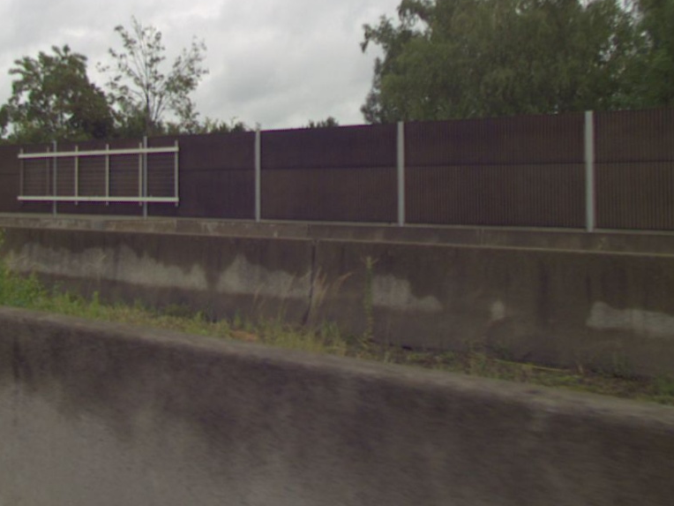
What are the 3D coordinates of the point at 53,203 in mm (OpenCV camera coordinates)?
(-12749, -2106, 38283)

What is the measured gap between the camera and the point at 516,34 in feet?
116

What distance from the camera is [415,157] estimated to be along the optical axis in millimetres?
28241

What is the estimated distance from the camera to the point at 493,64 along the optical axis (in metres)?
35.2

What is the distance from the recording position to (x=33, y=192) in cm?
3946

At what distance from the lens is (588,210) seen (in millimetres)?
25398

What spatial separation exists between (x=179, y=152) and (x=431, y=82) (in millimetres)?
10651

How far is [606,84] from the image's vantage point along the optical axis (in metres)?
36.0

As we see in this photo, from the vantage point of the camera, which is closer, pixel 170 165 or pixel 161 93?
pixel 170 165

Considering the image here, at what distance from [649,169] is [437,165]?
245 inches

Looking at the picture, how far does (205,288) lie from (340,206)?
2008cm

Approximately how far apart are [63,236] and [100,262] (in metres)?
0.87

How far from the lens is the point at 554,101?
118ft

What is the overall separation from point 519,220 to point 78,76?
35565mm

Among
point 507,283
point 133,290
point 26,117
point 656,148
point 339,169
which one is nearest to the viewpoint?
point 507,283

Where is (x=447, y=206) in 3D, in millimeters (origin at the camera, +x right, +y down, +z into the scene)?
(3335, -1422, 27708)

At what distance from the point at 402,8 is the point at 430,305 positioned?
35.2m

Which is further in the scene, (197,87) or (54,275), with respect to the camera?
(197,87)

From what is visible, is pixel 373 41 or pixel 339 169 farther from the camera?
pixel 373 41

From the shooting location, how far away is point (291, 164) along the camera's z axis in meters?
31.1

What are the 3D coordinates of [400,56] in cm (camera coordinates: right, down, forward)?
(302, -930, 4302)

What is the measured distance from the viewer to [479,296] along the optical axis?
26.9 feet

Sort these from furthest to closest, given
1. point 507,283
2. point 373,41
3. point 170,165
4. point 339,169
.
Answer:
1. point 373,41
2. point 170,165
3. point 339,169
4. point 507,283
